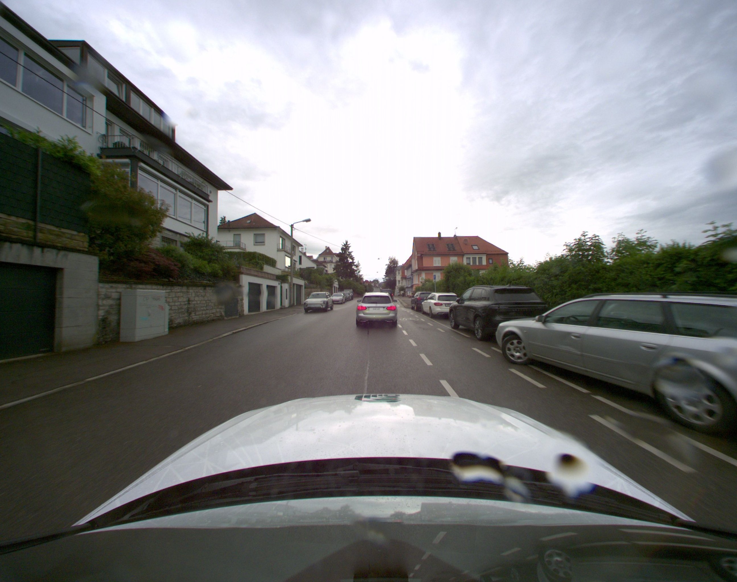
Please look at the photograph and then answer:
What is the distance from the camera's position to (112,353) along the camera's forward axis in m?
7.32

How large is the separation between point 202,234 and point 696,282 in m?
20.0

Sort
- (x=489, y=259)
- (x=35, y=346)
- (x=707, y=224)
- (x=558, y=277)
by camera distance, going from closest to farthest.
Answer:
(x=707, y=224), (x=35, y=346), (x=558, y=277), (x=489, y=259)

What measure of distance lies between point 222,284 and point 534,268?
1583cm

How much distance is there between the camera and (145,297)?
924 centimetres

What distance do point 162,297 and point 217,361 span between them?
534cm

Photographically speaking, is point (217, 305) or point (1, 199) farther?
point (217, 305)

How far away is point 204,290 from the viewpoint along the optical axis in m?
13.5

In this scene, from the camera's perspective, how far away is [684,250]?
648 cm

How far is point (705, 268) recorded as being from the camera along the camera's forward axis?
5976 millimetres

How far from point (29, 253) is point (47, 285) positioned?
3.13ft

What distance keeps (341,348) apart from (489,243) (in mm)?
57278

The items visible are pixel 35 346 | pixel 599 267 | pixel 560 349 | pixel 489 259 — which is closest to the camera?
pixel 560 349

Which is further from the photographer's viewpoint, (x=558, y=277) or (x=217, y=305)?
(x=217, y=305)

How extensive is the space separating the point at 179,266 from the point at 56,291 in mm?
5027

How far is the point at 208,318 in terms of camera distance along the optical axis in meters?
13.8

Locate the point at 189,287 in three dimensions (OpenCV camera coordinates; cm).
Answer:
(-832, -8, 1247)

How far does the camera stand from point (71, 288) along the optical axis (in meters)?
7.58

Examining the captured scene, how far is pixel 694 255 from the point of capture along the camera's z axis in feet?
20.5

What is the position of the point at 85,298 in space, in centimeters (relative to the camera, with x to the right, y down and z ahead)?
(-826, 25, 790)

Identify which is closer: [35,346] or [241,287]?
[35,346]

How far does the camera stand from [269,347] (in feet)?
26.4

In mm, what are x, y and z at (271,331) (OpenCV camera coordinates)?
(-4256, 1714, 11467)
